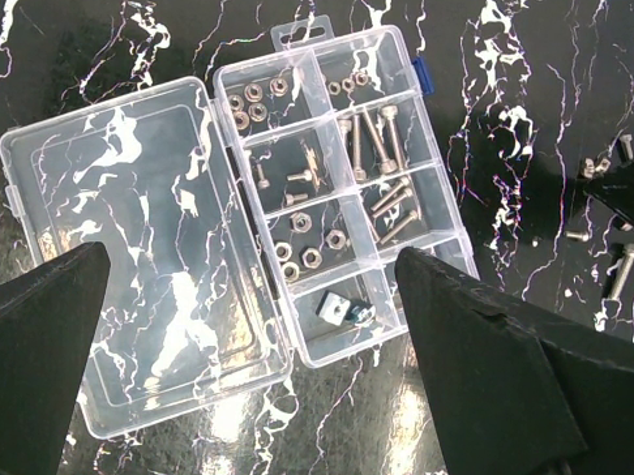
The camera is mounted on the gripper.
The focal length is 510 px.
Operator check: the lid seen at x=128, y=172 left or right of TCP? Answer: Left.
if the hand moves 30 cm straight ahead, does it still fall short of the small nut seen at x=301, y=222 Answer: No.
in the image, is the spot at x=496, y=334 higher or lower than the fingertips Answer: Lower.
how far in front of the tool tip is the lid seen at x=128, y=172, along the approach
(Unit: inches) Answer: 5.8 in.
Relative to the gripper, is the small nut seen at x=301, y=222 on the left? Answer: No.
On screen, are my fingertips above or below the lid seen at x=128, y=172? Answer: Below.
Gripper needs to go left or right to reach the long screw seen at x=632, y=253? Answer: Right.
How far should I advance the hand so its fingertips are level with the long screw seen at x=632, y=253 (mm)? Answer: 148 mm.
